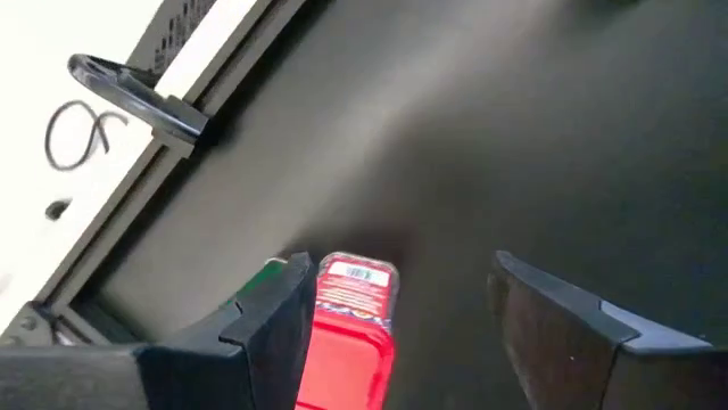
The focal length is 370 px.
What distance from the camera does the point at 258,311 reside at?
6.9cm

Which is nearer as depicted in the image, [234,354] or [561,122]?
[234,354]

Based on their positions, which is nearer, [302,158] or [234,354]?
[234,354]

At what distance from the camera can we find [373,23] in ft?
0.589

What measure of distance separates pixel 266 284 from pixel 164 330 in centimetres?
18.0

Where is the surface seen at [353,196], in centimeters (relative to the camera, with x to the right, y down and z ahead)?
(-0.7, -0.6, 19.5)

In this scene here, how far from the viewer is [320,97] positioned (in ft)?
0.612

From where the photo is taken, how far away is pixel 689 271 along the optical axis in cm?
19.2

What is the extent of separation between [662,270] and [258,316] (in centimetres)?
21.8

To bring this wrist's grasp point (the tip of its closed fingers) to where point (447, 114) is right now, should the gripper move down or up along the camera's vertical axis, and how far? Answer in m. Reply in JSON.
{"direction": "up", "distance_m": 0.067}

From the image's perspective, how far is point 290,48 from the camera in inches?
7.17

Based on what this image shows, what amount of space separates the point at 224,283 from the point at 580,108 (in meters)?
0.212

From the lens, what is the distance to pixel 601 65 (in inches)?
7.01

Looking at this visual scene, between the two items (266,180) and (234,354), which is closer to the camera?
(234,354)

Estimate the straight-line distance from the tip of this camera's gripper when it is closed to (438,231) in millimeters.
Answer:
92

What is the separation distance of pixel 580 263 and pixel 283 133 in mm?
171

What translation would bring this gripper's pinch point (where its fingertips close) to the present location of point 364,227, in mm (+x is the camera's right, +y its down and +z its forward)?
(-12, -9, 89)

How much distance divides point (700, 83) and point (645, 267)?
9.4cm

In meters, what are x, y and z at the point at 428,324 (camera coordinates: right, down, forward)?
(0.034, 0.065, 0.206)

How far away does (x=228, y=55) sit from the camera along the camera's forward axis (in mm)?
168

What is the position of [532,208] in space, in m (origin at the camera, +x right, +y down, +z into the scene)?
(0.087, 0.000, 0.193)

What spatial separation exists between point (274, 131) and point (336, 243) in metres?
0.067

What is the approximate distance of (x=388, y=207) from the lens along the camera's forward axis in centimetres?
19.6

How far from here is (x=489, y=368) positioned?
209mm

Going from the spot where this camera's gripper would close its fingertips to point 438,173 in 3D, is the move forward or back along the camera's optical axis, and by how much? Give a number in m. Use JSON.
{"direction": "forward", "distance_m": 0.082}
